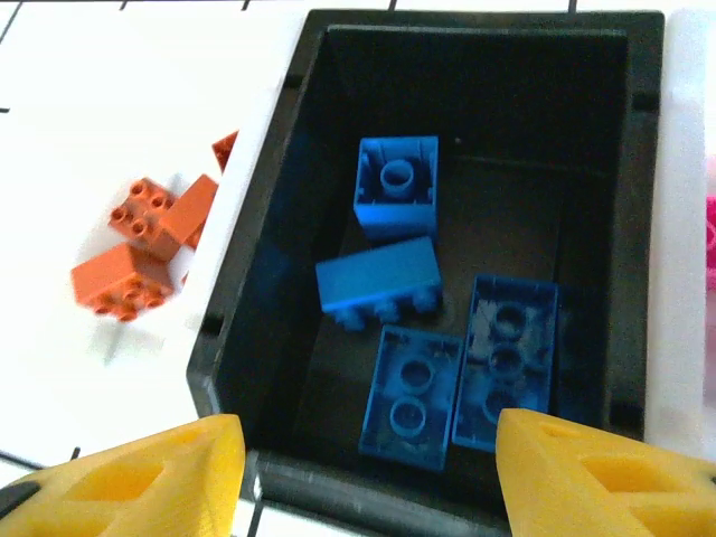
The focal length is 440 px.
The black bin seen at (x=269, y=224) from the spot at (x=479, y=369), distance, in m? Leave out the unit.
0.093

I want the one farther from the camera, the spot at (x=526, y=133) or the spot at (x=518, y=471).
spot at (x=526, y=133)

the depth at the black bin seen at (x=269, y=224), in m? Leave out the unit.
0.144

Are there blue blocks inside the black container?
Yes, there are blue blocks inside the black container.

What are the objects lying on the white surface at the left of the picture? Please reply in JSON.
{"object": "orange toy building blocks"}

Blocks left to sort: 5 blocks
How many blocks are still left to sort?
There are 5 blocks left to sort.

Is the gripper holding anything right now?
No, nothing

